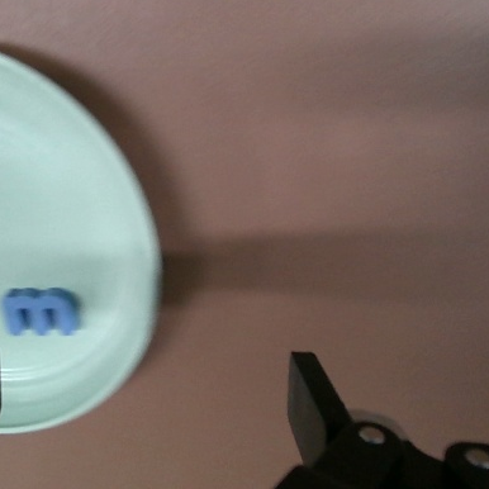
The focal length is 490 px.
- Turned upside down by a half turn, would the image show the blue letter in its left half?
- No.
- Would you be wrong to say the blue letter is in neither the centre nor the right of the picture?
- No.
